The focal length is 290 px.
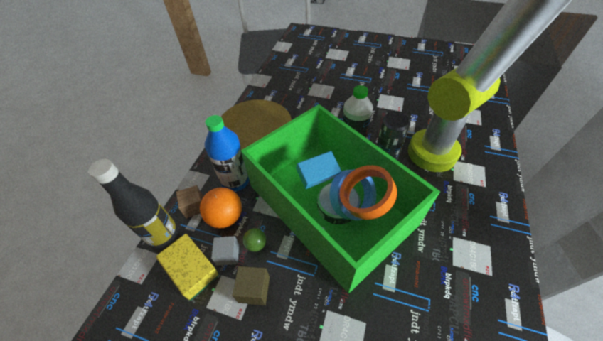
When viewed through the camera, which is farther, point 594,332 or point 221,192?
point 594,332

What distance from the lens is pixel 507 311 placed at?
18.97 inches

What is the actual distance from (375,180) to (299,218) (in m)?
0.201

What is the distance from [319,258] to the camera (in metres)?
0.533

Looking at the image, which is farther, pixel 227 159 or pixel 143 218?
pixel 227 159

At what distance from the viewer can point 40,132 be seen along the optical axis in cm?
197.3

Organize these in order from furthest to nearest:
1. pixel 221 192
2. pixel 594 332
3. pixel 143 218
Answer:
pixel 594 332 > pixel 221 192 > pixel 143 218

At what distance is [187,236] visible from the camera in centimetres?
54.6

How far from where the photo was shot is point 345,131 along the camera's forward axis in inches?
23.45

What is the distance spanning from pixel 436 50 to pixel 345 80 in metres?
0.343

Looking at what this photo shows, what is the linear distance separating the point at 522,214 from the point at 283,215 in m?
0.478

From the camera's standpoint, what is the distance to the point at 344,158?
0.656 m

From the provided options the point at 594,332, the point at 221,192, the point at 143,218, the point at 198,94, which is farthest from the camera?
the point at 198,94

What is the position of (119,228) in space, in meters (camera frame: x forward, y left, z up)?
(1.510, 0.939, -0.298)

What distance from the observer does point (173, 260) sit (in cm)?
51.9

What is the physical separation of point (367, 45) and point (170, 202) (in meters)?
0.794

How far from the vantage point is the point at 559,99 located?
2.002 metres

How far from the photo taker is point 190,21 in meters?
1.962

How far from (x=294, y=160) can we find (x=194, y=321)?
1.238ft

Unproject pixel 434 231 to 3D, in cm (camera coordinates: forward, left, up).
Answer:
(57.2, -26.0, -12.0)

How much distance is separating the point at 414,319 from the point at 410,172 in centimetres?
24.2

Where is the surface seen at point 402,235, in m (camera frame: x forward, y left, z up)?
(0.514, -0.177, -0.114)
